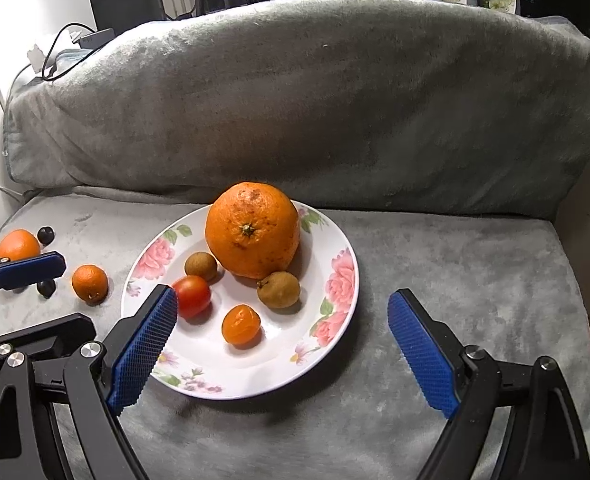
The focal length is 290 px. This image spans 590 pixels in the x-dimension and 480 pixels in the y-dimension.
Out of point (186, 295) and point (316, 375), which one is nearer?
point (316, 375)

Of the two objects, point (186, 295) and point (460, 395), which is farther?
point (186, 295)

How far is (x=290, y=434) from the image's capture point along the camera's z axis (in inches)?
5.87

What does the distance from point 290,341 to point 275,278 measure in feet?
0.148

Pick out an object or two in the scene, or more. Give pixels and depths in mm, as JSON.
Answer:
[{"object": "cherry tomato", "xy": [192, 296], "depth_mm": 203}, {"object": "small mandarin", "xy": [89, 283], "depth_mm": 218}, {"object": "white floral plate", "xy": [336, 290], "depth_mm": 195}, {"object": "kumquat", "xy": [242, 325], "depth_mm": 186}]

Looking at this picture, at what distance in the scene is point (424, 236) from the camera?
244 millimetres

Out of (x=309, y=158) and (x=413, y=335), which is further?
(x=309, y=158)

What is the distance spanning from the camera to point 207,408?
0.164m

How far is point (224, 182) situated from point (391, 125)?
17.2 centimetres

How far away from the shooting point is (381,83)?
19.1cm

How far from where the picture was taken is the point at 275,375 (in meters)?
0.155

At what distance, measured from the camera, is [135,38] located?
20.2cm

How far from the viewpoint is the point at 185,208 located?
316 millimetres

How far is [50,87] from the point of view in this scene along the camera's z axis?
9.56 inches

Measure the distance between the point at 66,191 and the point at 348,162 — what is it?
0.457 meters

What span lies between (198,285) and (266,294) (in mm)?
53

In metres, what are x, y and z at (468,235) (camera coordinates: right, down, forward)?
(0.159, 0.000, 0.235)

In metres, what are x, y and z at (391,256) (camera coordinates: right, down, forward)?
(0.081, 0.015, 0.236)
